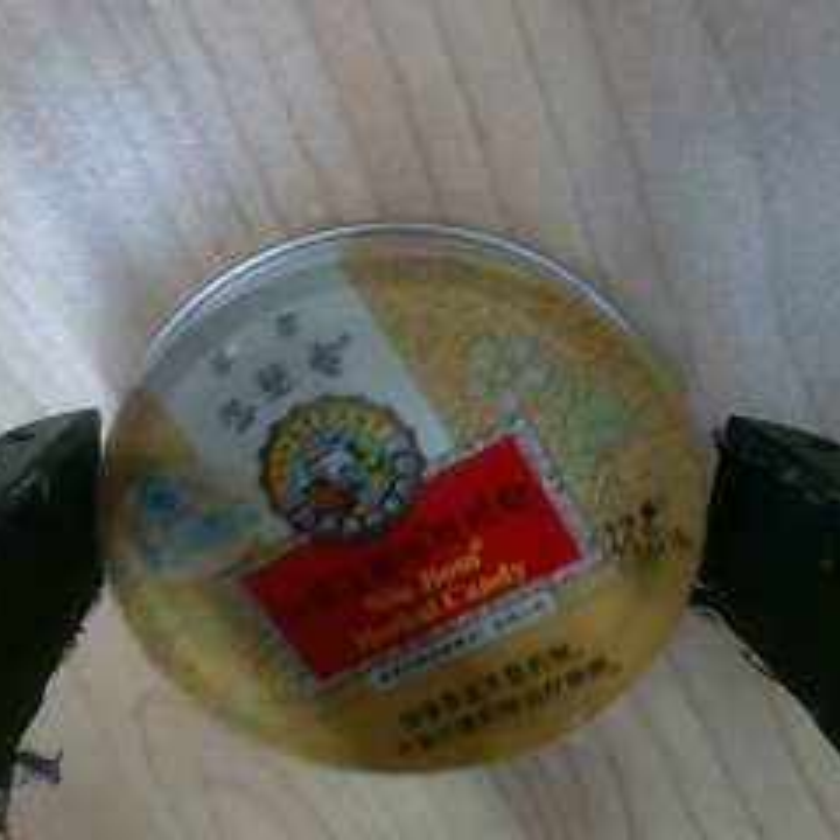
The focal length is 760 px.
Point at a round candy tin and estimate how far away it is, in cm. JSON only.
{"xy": [404, 470], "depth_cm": 8.6}
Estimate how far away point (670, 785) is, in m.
0.13
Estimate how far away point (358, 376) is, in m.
0.08
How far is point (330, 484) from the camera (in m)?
0.09
